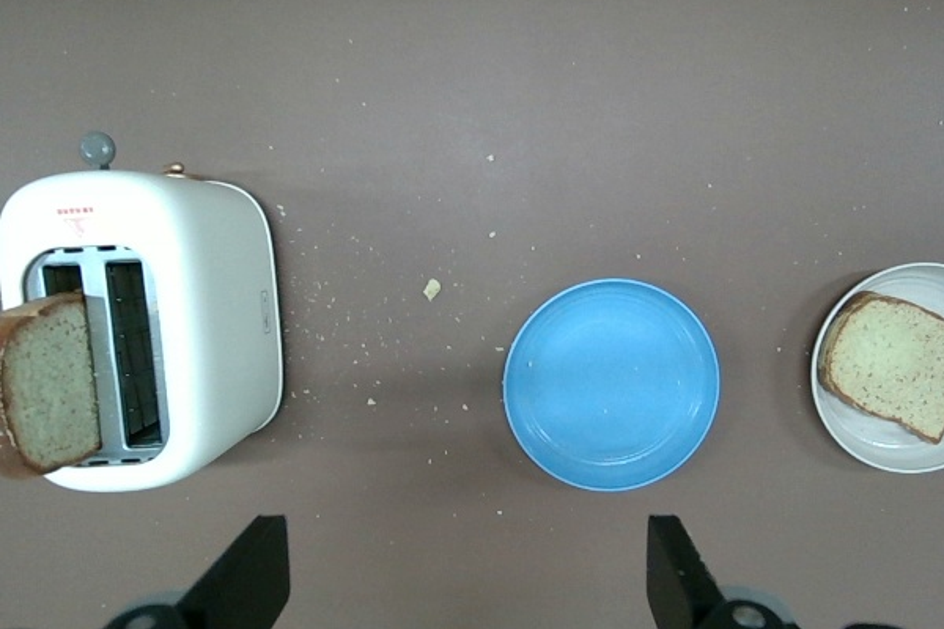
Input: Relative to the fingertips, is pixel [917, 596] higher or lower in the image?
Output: lower
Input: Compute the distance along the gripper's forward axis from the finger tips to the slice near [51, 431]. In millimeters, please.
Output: 204
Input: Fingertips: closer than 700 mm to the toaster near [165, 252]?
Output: yes
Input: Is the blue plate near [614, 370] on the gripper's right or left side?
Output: right
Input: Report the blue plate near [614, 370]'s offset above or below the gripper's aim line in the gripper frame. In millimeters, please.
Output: 41 down
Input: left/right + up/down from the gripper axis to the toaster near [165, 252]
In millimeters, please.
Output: 218 left and 71 up
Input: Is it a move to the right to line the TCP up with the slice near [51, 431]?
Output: no
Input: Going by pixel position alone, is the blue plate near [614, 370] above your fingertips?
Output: yes
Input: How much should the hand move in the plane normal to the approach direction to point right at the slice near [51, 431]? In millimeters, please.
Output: 271 left and 38 down
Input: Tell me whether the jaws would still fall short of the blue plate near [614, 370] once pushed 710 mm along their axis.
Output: no
